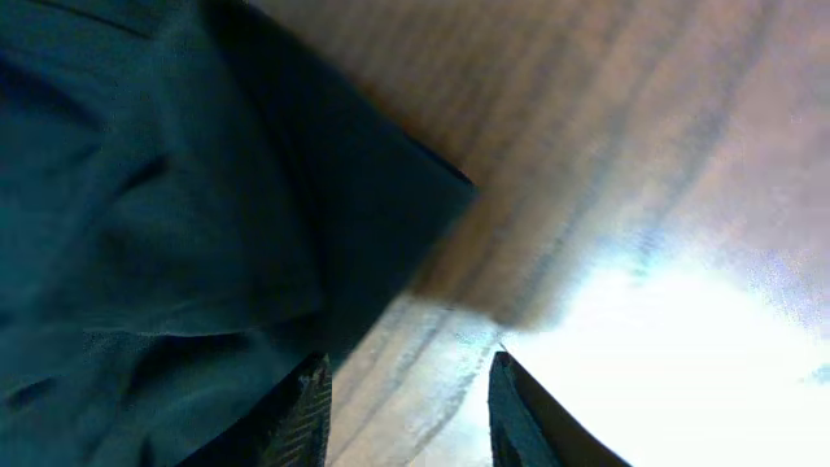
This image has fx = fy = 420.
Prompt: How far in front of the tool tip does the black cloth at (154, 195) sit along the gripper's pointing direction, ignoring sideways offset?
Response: 3.2 cm

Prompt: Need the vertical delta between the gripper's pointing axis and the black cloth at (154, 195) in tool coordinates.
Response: 3.4 cm up

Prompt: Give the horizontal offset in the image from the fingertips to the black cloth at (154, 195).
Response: 6.8 cm to the left

